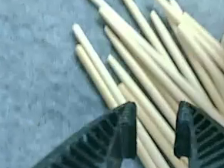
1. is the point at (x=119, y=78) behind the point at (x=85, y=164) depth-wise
yes
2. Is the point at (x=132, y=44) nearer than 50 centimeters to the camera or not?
yes
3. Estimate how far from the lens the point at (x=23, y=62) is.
24.4 centimeters
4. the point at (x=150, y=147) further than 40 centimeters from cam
no
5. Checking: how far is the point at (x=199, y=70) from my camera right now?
21.8 centimeters
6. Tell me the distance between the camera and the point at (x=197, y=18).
24.2 centimeters
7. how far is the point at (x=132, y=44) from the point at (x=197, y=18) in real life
5.3 centimeters
